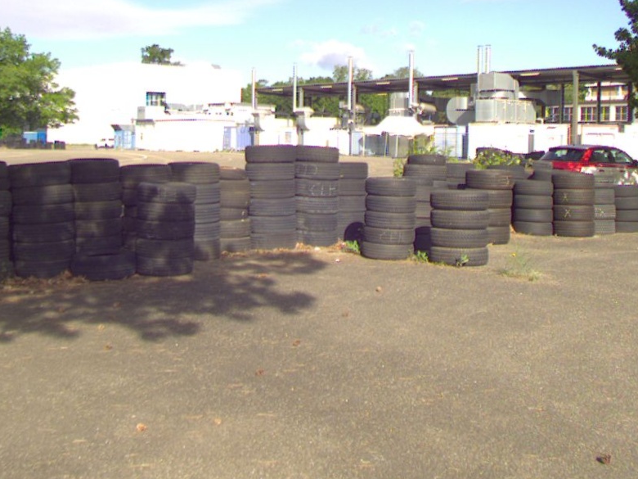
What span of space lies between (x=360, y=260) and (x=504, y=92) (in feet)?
184

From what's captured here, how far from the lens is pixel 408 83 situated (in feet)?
254

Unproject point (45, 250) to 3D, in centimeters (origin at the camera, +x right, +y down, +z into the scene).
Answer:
(-280, 11, 819)

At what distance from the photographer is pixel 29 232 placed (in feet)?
26.7

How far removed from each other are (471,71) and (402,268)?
2395 inches

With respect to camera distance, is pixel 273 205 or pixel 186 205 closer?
pixel 186 205

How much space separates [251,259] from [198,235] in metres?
0.68

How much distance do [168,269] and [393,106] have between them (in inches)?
2633

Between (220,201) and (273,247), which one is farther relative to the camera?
(273,247)

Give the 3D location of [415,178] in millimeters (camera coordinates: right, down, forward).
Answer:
(1259, -781, 10857)

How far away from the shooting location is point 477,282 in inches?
320

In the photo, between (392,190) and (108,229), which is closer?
(108,229)

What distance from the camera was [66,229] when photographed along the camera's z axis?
8247mm

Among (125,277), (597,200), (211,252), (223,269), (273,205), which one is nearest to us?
(125,277)

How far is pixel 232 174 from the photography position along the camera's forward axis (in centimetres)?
997

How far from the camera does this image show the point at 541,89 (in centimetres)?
6570

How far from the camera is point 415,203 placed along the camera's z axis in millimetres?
10587

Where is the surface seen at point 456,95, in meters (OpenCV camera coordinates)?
(11.50, -11.72, 68.72)

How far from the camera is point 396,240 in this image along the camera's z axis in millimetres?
9770

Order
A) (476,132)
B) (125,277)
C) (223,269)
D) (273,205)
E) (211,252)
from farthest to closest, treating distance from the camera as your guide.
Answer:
(476,132) → (273,205) → (211,252) → (223,269) → (125,277)

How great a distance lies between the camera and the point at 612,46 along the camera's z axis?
60.3 ft

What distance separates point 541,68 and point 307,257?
56.7m

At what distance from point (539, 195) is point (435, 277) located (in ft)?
19.2
